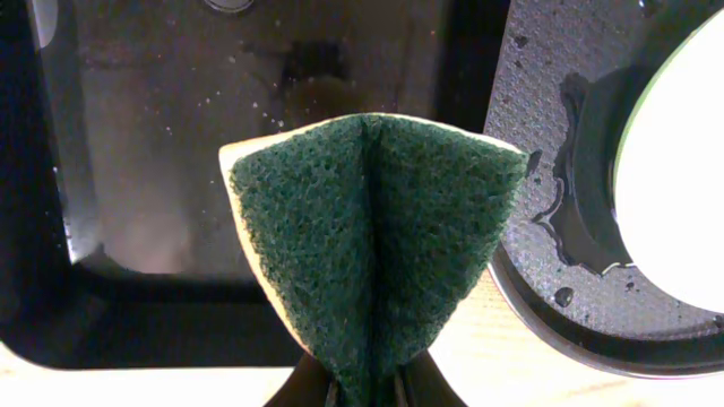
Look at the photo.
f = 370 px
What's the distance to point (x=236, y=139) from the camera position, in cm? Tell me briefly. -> The camera sees point (x=236, y=139) at a depth of 16.8cm.
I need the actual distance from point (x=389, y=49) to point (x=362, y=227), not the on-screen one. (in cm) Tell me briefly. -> Point (x=389, y=49) and point (x=362, y=227) are 11.3cm apart.
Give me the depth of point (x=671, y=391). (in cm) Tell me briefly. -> The range from the camera to point (x=671, y=391) is 28.3cm.
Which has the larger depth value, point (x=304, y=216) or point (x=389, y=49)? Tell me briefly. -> Ranking point (x=304, y=216) and point (x=389, y=49) by depth, the farther comes out as point (x=389, y=49).
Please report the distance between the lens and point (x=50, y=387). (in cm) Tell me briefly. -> The estimated depth of point (x=50, y=387) from the camera is 20.0cm.
